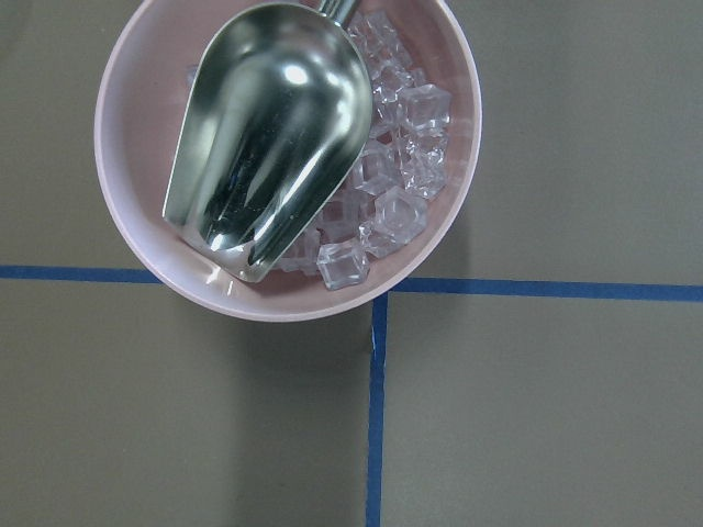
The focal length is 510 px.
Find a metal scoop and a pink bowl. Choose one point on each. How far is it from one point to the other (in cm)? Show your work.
Metal scoop: at (276, 122), depth ≈ 26.6 cm
Pink bowl: at (141, 214), depth ≈ 28.2 cm
Difference across the image ≈ 9.1 cm
Depth difference = 28.2 - 26.6 = 1.6 cm
Distance = sqrt(difference across the image^2 + depth difference^2) = sqrt(9.1^2 + 1.6^2) = 9.2 cm
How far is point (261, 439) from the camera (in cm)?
34.8
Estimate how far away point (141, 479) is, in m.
0.36
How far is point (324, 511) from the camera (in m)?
0.34
